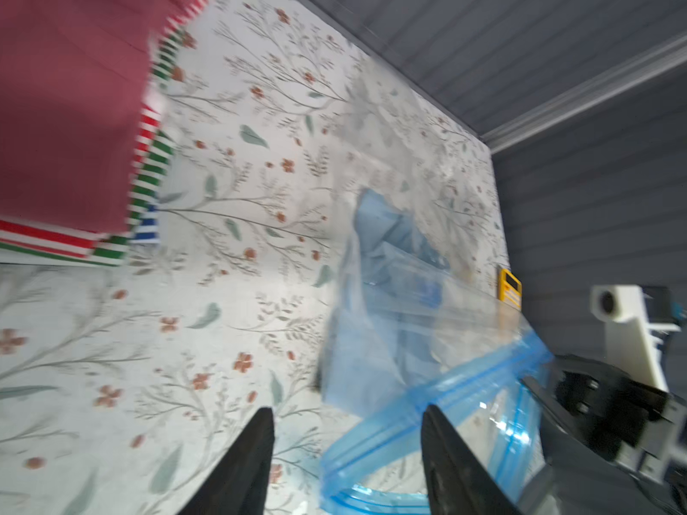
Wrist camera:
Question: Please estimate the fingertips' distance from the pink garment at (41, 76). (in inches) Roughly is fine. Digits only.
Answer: 9

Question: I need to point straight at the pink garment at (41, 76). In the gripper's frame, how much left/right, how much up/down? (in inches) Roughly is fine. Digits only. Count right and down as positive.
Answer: (-7, -4)

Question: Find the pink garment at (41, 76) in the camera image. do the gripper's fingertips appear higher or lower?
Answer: lower

